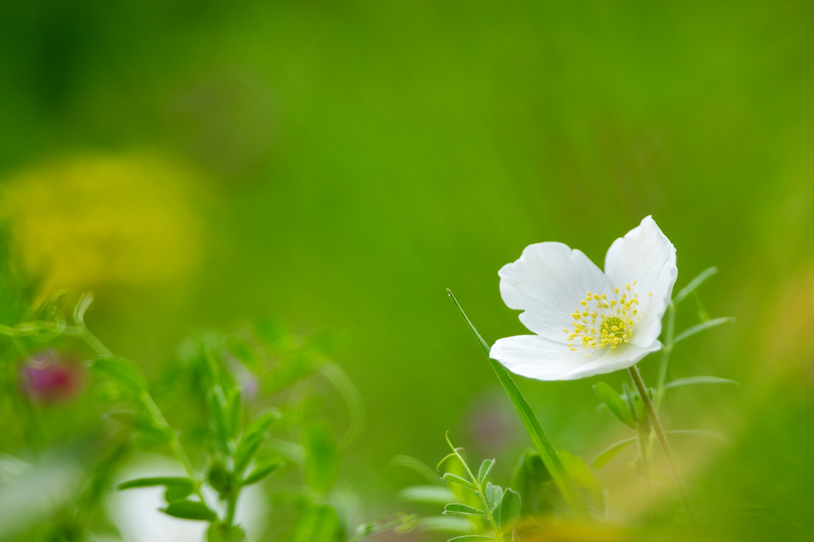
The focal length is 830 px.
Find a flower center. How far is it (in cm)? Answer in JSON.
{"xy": [605, 319], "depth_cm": 19.4}
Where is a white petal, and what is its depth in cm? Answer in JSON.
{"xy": [562, 358], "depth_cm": 18.9}
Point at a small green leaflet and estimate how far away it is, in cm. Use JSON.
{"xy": [119, 372], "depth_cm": 19.5}
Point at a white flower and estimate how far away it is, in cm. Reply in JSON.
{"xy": [587, 306], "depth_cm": 19.7}
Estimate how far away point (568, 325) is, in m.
0.198
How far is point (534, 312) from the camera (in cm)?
19.6
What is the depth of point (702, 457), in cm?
20.4
